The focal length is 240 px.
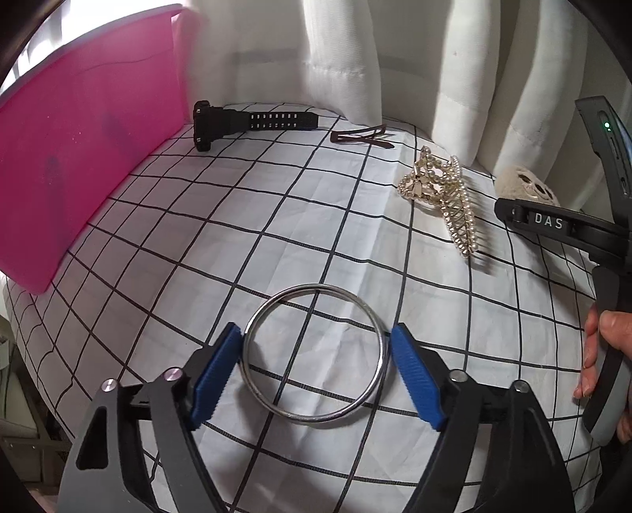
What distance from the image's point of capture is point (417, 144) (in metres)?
0.224

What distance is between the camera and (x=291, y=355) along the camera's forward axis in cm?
11.4

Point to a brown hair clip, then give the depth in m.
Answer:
(362, 138), 0.219 m

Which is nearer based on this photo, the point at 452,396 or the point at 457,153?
the point at 452,396

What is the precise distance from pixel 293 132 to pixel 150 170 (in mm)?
165

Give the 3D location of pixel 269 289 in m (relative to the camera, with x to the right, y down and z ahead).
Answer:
(-0.027, 0.015, 0.134)

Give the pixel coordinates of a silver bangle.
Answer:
(314,353)

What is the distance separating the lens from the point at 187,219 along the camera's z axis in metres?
0.164

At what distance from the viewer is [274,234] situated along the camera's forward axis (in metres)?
0.155

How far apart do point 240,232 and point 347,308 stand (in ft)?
0.281

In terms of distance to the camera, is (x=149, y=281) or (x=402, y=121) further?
(x=402, y=121)

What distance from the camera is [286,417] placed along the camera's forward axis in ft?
0.316

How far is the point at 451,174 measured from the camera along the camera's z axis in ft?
0.497

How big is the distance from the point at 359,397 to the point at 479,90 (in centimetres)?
25.5

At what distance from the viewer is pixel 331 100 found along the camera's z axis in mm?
236

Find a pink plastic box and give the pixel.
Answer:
(79, 138)

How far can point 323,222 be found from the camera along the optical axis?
0.525 ft

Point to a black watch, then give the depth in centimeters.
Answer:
(237,122), 19.7 centimeters

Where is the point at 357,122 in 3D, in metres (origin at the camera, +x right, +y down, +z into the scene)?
(0.046, -0.160, 0.242)

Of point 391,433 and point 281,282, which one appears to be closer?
point 391,433

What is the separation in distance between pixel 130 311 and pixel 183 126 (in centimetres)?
27.3
